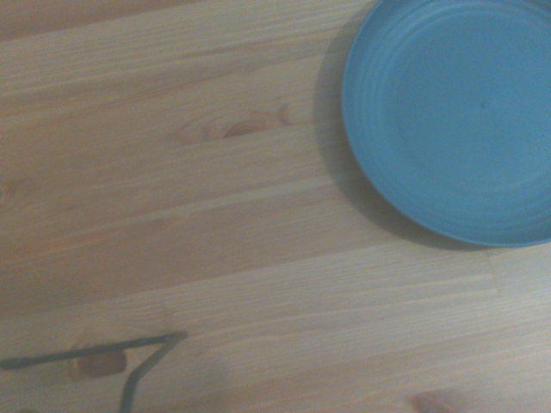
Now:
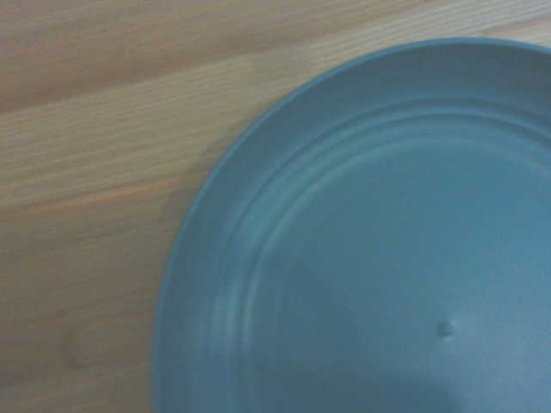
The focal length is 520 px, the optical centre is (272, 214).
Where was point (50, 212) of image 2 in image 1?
[269, 47]
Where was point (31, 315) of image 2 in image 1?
[261, 98]
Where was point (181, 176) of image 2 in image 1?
[340, 29]
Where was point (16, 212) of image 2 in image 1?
[251, 46]
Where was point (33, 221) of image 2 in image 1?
[260, 51]
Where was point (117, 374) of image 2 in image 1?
[309, 127]
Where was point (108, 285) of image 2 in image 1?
[302, 84]
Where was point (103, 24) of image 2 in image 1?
out of view
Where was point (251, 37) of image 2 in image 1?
out of view
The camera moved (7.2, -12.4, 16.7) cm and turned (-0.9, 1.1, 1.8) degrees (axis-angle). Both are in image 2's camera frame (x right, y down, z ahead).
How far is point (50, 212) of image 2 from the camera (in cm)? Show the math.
Match in image 1: (269, 47)
Lens distortion: small
Without the rotation = (269, 47) rotated by (0.9, -1.1, -1.8) degrees = (254, 38)
Disparity in x = 254 − 50 = 204 px
Pixels from centre = 254 − 272 = -18 px
Depth = (focal length × move right − pixels from centre × move ahead) / disparity = (520 × 7.2 − (-18) × 16.7) / 204 = (3744 − (-300.6)) / 204 = 4044.6 / 204 = 19.8 cm
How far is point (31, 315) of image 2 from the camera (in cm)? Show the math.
Match in image 1: (261, 98)
Lens distortion: small
Without the rotation = (261, 98) rotated by (0.9, -1.1, -1.8) degrees = (247, 90)
Disparity in y = 90 − 315 = -225 px
Pixels from centre = 90 − 214 = -124 px
Depth = (focal length × move down − pixels from centre × move ahead) / disparity = (520 × (-12.4) − (-124) × 16.7) / (-225) = (-6448 − (-2070.8)) / (-225) = -4377.2 / (-225) = 19.5 cm
